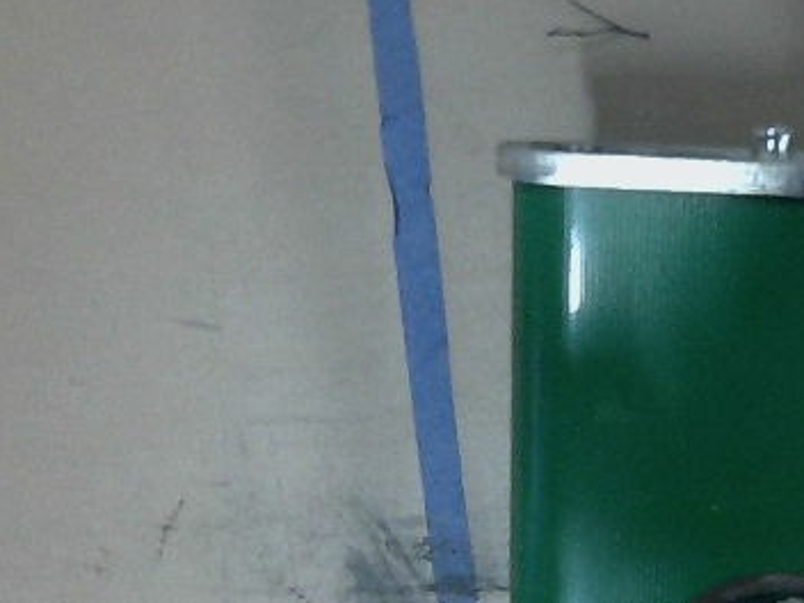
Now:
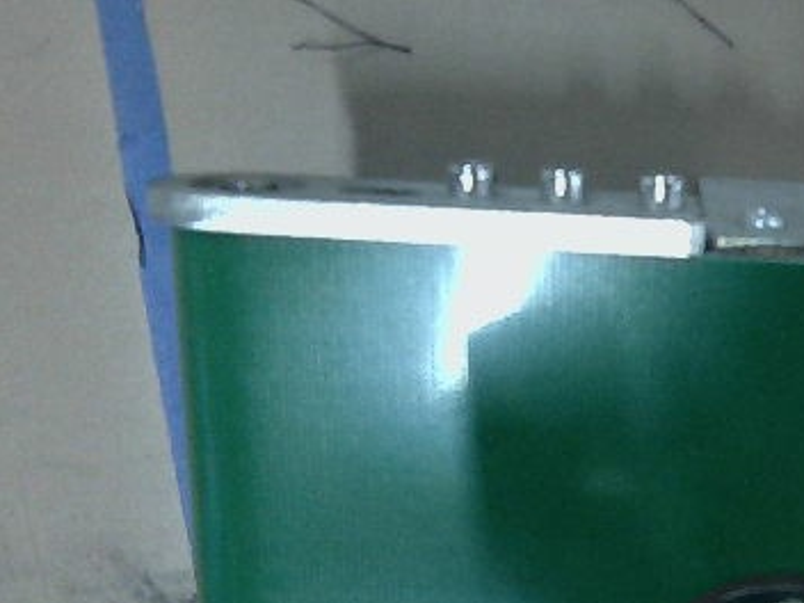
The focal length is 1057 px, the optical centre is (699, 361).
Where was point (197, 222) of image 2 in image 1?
[540, 177]
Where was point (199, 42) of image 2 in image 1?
[457, 30]
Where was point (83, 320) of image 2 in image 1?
[338, 285]
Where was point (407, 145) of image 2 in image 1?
[641, 122]
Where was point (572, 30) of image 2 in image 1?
[794, 17]
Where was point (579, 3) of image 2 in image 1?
out of view
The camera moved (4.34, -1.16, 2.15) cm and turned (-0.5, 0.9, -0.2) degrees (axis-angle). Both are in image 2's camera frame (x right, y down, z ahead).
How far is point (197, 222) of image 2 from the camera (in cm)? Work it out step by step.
Same point in image 1: (540, 177)
Lens distortion: small
Without the rotation = (540, 177) rotated by (0.5, -0.9, 0.2) degrees = (523, 166)
Parallax in x = 523 - 197 = 326 px
Pixels from centre = 523 - 699 = -176 px
Depth = (focal length * move right - pixels from centre * move ahead) / parallax = (1057 * 4.34 - (-176) * 2.15) / 326 = (4587.38 - (-378.4)) / 326 = 4965.78 / 326 = 15.2 cm
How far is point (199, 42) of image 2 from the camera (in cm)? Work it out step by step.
Same point in image 1: (457, 30)
Lens distortion: small
Without the rotation = (457, 30) rotated by (0.5, -0.9, 0.2) degrees = (440, 18)
Parallax in x = 440 - 199 = 241 px
Pixels from centre = 440 - 699 = -259 px
Depth = (focal length * move right - pixels from centre * move ahead) / parallax = (1057 * 4.34 - (-259) * 2.15) / 241 = (4587.38 - (-556.85)) / 241 = 5144.23 / 241 = 21.3 cm
